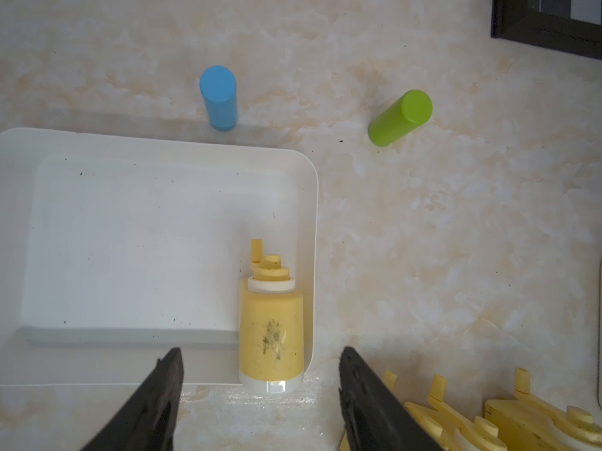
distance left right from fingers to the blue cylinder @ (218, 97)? Left: 4 cm.
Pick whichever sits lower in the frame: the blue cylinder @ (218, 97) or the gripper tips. The gripper tips.
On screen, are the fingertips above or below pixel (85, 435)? Above.
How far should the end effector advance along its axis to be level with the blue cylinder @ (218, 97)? 16 cm.
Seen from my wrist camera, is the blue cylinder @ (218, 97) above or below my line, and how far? Up: 8 cm.
